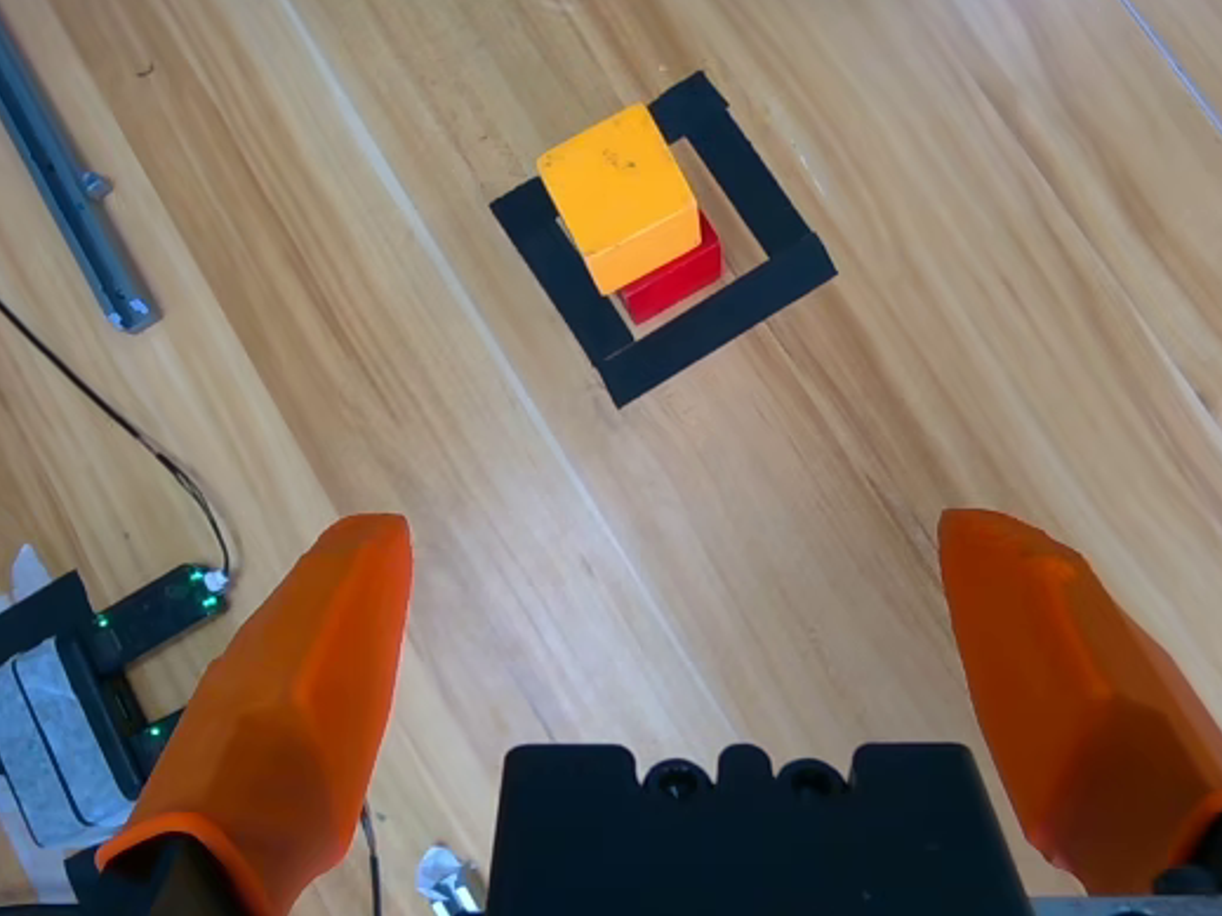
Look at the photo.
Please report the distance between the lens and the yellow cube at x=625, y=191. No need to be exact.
Looks like 29 centimetres.
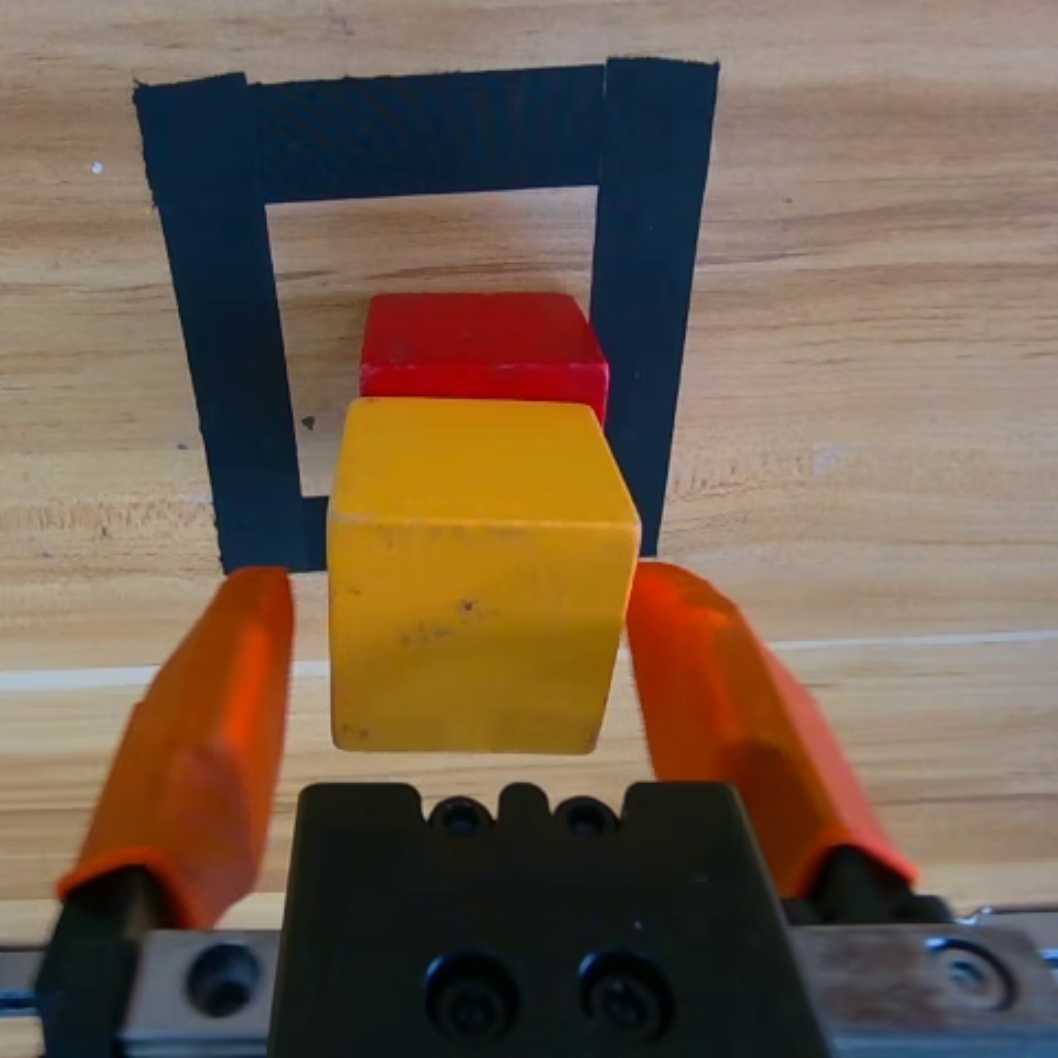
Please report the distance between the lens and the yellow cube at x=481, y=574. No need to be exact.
Looks like 11 centimetres.
